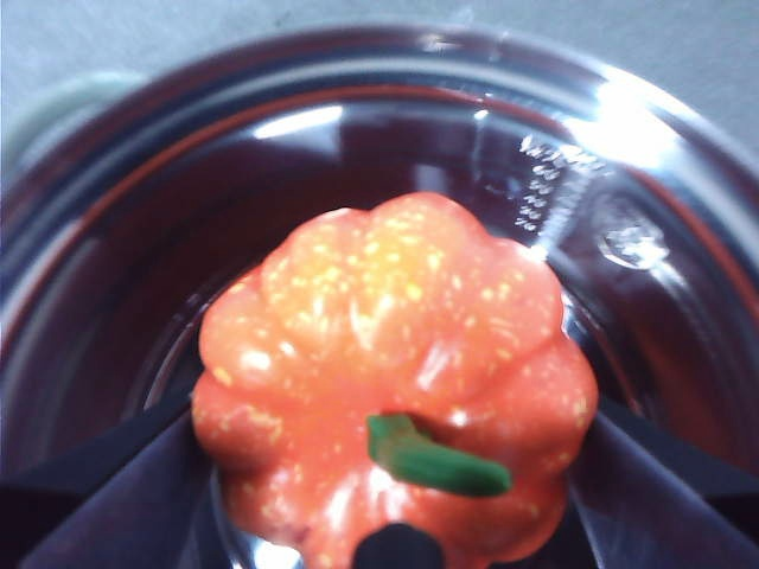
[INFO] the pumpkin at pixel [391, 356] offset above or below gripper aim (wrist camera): 1.2 inches up
